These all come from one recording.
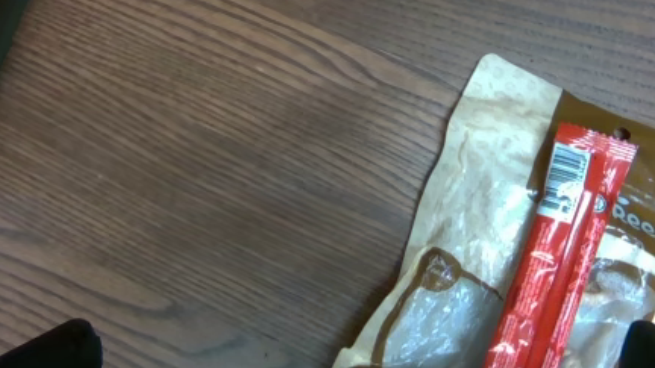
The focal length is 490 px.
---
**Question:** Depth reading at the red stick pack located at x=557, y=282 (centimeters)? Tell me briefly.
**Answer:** About 20.4 centimeters.

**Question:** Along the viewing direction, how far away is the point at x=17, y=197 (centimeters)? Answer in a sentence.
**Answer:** The depth is 27.6 centimeters.

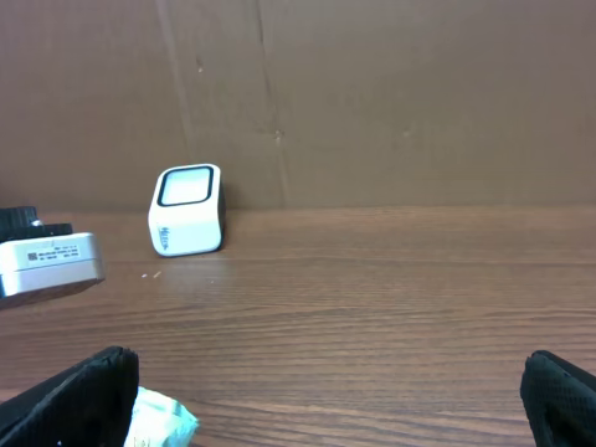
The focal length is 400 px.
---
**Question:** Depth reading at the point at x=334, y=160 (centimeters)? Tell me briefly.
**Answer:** 60.7 centimeters or so.

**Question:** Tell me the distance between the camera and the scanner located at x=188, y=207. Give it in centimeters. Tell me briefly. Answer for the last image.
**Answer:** Maybe 53.2 centimeters.

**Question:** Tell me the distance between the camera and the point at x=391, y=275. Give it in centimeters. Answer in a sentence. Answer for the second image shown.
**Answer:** I'd say 45.2 centimeters.

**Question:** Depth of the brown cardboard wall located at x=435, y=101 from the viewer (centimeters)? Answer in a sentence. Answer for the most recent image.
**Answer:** It's about 53.9 centimeters away.

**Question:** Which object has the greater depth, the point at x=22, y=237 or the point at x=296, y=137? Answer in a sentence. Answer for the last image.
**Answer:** The point at x=296, y=137 sits farther back.

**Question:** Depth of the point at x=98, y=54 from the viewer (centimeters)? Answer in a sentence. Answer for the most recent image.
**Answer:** I'd estimate 61.5 centimeters.

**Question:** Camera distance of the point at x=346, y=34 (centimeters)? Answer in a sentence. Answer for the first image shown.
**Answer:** I'd estimate 25.4 centimeters.

